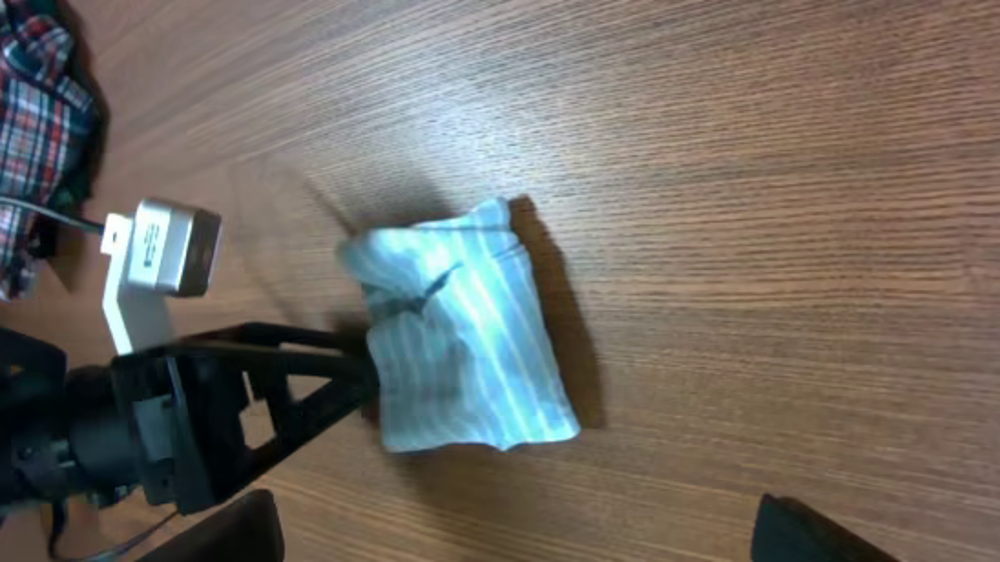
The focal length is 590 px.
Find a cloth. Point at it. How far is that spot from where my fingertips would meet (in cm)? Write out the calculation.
Where the fingertips would meet: pixel (529, 522), depth ≈ 9.5 cm
Cloth: pixel (457, 340), depth ≈ 29.1 cm
Forward = object depth - fingertip depth = 29.1 - 9.5 = 19.6 cm
Right of the fingertips ≈ -3.6 cm
Down from the fingertips ≈ -1.7 cm
Total distance = √(forward² + right² + down²) = √(19.6² + (-3.6)² + (-1.7)²) = 20.0 cm
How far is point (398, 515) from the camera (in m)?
0.385
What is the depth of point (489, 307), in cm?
27.7
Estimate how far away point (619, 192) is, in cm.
25.5
